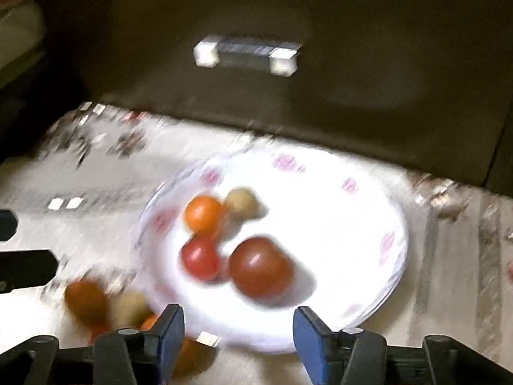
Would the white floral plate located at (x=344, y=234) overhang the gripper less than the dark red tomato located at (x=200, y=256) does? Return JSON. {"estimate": "no"}
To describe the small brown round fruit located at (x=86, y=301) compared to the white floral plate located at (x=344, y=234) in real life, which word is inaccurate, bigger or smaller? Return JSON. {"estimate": "bigger"}
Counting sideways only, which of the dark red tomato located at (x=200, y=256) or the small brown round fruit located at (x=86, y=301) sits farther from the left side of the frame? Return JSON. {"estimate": "the dark red tomato"}
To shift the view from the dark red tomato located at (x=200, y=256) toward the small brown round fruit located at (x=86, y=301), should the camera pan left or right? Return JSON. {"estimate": "left"}
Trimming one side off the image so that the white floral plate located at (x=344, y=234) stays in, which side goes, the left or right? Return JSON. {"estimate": "left"}
